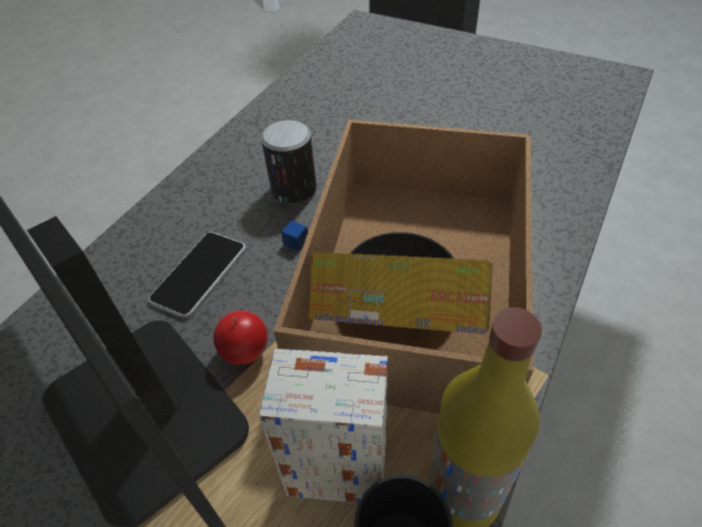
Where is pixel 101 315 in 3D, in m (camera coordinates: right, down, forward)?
(-0.218, 0.046, 0.485)

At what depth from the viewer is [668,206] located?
1.75 metres

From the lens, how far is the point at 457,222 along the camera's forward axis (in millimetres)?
831

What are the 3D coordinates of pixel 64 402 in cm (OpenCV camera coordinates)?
(-33.6, 16.3, 65.1)

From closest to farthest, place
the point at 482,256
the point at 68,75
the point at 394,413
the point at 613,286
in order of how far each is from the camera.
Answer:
the point at 394,413, the point at 482,256, the point at 613,286, the point at 68,75

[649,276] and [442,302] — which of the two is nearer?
[442,302]

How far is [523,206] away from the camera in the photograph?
70.0cm

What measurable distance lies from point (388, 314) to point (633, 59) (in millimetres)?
2271

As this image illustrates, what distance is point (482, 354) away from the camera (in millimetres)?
680

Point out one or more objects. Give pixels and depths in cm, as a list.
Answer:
- monitor [92, 413]: 64.0 cm
- phone [196, 275]: 77.6 cm
- box [326, 422]: 43.7 cm
- can [290, 161]: 81.1 cm

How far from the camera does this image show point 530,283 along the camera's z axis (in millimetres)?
600

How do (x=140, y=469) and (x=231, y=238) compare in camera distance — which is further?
(x=231, y=238)

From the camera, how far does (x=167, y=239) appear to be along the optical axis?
83.6cm

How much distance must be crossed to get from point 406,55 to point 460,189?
0.45m

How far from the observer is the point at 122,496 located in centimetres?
57.6

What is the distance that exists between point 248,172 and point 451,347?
463mm

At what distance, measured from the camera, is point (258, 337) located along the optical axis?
65.6cm

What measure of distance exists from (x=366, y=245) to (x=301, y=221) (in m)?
0.14
